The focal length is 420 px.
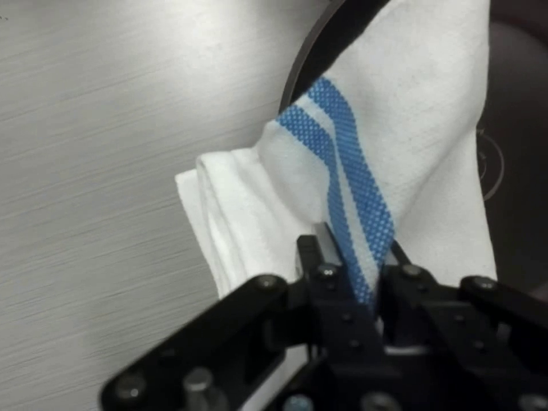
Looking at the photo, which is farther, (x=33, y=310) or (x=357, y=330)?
(x=33, y=310)

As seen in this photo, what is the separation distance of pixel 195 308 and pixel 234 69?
200 millimetres

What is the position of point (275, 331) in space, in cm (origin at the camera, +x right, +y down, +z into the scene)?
(0.1, 3.6, 11.8)

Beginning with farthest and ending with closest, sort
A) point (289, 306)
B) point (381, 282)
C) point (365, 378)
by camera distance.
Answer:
1. point (381, 282)
2. point (289, 306)
3. point (365, 378)

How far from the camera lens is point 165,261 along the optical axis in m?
0.35

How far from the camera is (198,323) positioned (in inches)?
4.03

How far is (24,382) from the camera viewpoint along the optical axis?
0.35 metres

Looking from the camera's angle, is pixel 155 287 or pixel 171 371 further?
pixel 155 287

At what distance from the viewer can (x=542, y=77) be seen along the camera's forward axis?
0.33 meters

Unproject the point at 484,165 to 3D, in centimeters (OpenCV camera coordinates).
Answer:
(16.4, -3.1, 33.0)

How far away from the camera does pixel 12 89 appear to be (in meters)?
0.34

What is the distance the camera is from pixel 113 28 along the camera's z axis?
34.2 cm

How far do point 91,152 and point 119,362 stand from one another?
0.585ft

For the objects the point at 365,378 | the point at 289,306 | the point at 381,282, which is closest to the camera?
the point at 365,378

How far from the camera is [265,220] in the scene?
18.5cm

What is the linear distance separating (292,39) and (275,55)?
0.02 m

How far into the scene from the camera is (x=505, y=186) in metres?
0.33

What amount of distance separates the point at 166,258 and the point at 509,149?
28.7cm

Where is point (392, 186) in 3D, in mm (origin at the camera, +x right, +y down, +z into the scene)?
(43, -7, 154)

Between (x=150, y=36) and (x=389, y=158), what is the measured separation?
26.5 centimetres

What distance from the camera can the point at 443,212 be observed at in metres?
0.17

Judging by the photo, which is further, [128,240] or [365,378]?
[128,240]
